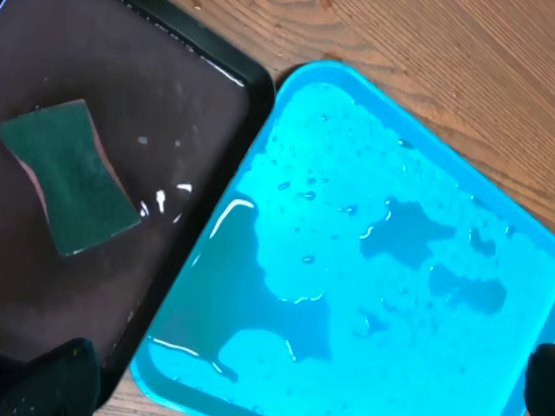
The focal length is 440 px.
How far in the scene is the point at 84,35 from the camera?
1.017 feet

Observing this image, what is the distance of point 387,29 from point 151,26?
0.660 ft

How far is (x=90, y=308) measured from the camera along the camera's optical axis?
32.7cm

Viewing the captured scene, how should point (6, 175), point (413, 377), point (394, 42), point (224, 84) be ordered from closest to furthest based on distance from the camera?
point (6, 175) < point (224, 84) < point (394, 42) < point (413, 377)

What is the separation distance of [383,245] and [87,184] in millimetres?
249

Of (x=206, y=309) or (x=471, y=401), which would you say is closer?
(x=206, y=309)

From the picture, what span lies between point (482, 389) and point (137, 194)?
0.40 m

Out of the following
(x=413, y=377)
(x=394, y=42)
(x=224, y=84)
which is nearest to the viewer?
(x=224, y=84)

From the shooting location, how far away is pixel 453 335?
0.43 m

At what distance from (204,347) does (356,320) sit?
0.14 metres

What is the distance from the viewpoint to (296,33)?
360 mm

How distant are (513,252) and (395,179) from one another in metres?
0.17

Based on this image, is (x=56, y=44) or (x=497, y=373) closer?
(x=56, y=44)

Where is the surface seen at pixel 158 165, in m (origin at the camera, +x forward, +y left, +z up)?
(0.333, 0.087, 0.031)

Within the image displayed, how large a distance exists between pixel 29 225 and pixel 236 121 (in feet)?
0.53

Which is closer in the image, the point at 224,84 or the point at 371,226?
the point at 224,84

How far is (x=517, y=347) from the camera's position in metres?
0.47

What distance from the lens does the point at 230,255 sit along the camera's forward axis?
35.6 centimetres

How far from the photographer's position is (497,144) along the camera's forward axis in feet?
1.43

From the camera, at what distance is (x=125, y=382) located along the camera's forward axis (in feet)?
1.12

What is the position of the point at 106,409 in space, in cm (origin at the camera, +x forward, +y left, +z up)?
(33.9, 12.7, -15.1)

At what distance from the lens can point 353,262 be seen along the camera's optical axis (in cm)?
39.1

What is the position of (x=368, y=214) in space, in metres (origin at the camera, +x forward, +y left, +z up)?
(0.391, -0.082, -0.006)
